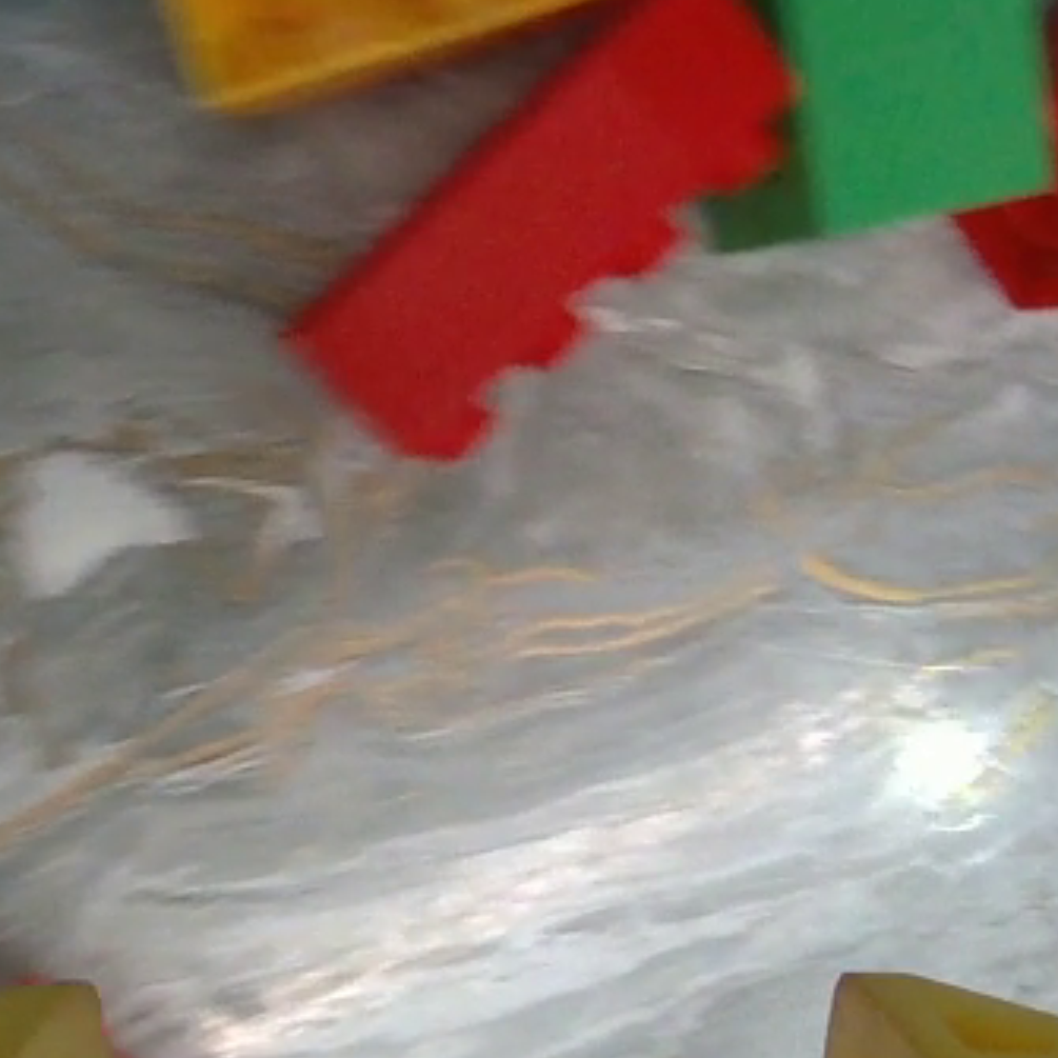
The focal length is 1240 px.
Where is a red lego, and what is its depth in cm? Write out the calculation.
Location: (652, 121)
Edge pixels: (358, 412), (757, 25)
Size in the image = sqrt((757 - 358)^2 + (412 - 25)^2) = 556 px
Real size: about 6.4 cm
Depth = focal length * real size / size in the image = 1240 * 6.4 / 556 = 14.3 cm
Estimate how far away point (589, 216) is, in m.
0.141
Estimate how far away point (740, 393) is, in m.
0.182
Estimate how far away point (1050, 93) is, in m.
0.157
